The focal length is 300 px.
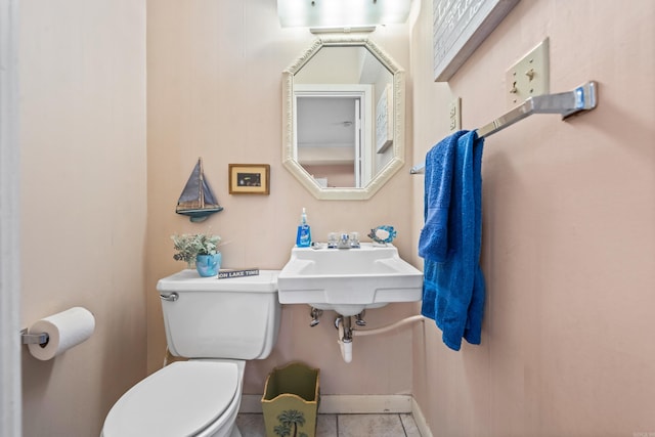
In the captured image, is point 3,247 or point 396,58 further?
point 396,58

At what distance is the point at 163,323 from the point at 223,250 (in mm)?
483

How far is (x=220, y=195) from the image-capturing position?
146cm

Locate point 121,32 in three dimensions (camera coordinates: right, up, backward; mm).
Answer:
(-869, 785, -1263)

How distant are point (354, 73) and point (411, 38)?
31cm

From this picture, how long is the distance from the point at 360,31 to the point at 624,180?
53.3 inches

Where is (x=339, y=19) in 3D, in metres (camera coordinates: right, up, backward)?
(0.05, 0.93, -1.40)

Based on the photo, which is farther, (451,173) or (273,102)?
(273,102)

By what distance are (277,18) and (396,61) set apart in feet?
2.01

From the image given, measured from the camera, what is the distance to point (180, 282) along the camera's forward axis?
1200 mm

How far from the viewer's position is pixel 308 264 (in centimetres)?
126

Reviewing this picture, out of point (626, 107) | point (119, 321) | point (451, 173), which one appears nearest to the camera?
point (626, 107)

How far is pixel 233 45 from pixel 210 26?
0.15m

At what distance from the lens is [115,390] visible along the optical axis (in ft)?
4.00

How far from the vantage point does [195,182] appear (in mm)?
1438

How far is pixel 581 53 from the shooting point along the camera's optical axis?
1.62ft

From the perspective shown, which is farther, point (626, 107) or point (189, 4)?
point (189, 4)

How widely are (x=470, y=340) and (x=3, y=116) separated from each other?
103 centimetres

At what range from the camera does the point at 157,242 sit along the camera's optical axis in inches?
57.7

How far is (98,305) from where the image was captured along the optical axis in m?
1.12

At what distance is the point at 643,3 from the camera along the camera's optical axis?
396 millimetres

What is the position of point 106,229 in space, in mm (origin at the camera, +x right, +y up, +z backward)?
(-858, -44, -1166)

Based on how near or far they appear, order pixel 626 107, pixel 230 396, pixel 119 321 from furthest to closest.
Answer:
1. pixel 119 321
2. pixel 230 396
3. pixel 626 107
